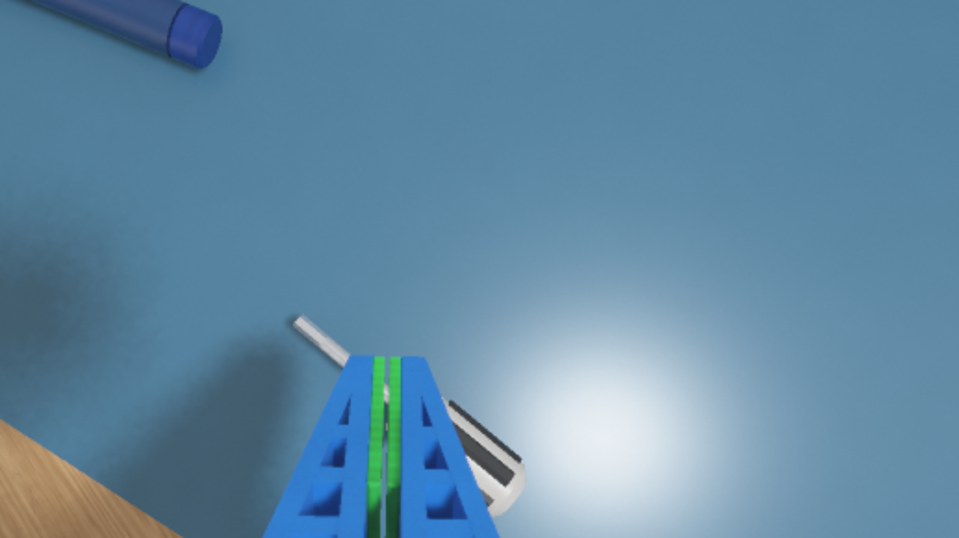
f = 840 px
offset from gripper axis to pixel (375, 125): Left by 0.5 centimeters, up by 1.1 centimeters.
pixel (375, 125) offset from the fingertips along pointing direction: 12.7 centimeters.
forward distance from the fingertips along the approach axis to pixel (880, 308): 9.7 centimeters.
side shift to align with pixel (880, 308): Right by 15.1 centimeters.
